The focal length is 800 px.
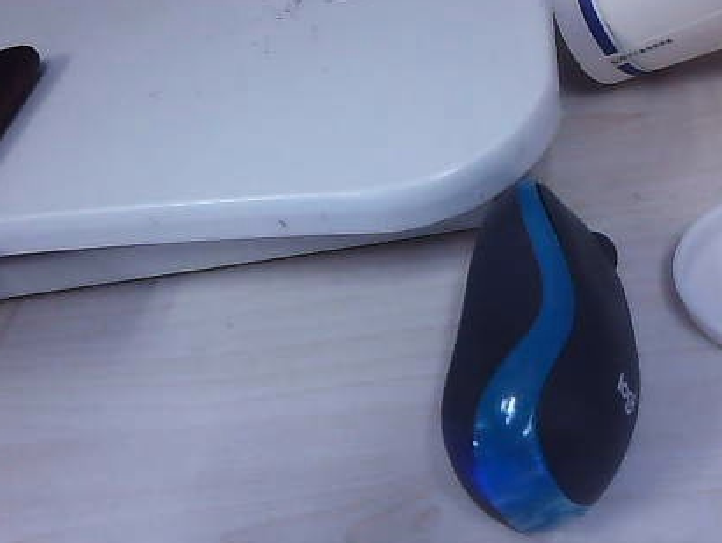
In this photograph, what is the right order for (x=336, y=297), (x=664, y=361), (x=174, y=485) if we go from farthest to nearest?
(x=336, y=297)
(x=174, y=485)
(x=664, y=361)

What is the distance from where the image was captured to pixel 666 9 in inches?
10.79

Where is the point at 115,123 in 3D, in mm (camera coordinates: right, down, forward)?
(-93, -56, 312)

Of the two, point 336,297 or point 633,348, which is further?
point 336,297

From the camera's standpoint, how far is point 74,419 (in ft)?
0.957

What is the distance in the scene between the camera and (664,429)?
21.6 cm

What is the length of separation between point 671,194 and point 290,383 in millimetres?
147

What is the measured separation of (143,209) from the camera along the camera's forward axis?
269 mm

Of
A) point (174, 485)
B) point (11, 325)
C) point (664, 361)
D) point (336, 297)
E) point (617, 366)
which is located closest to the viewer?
point (617, 366)

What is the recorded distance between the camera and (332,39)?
306mm

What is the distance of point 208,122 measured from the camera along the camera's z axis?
293 millimetres

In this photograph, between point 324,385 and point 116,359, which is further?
point 116,359

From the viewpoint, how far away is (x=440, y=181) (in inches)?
9.22

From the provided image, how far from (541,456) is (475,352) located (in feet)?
0.097

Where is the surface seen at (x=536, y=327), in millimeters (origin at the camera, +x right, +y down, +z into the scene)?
(41, 13, 186)

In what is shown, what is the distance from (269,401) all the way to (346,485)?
0.046 meters

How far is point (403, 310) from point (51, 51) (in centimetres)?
21.4

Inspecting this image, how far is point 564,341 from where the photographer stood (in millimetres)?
184

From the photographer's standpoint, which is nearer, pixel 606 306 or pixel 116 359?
pixel 606 306

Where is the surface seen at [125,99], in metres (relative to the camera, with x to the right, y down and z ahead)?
(-0.092, -0.068, 0.323)

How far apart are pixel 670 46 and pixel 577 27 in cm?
3.4

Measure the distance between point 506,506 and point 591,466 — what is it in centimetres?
2.2

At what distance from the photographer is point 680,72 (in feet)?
1.043
